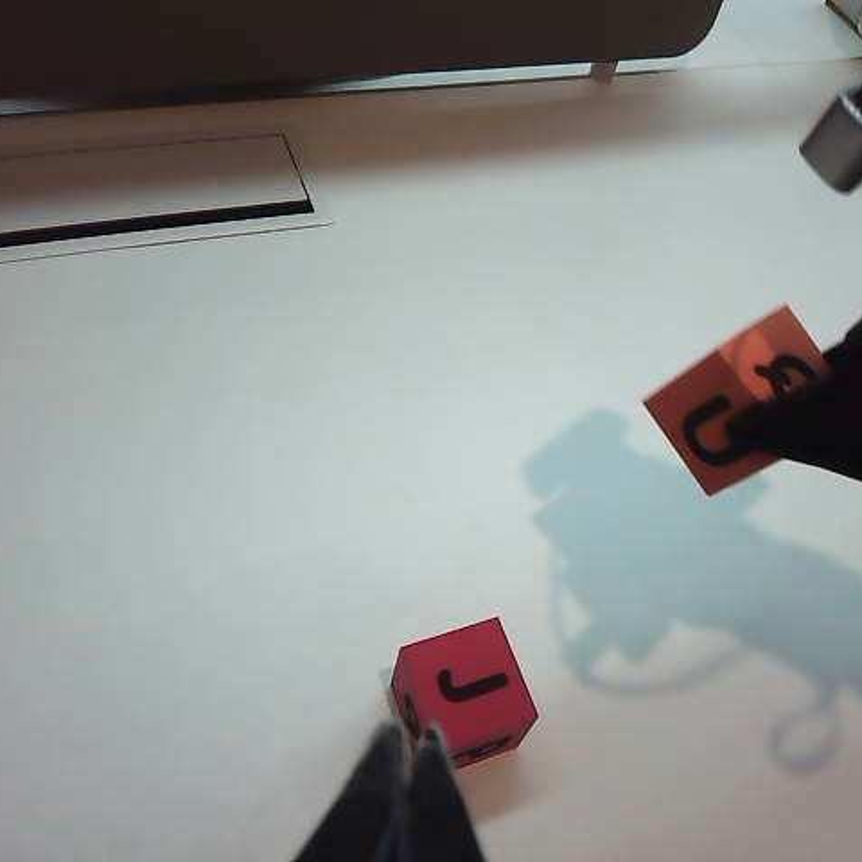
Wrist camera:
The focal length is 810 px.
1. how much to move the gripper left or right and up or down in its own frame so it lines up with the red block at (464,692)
Go 0.005 m left and 0.209 m down.
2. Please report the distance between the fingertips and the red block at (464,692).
It measures 0.295 m.
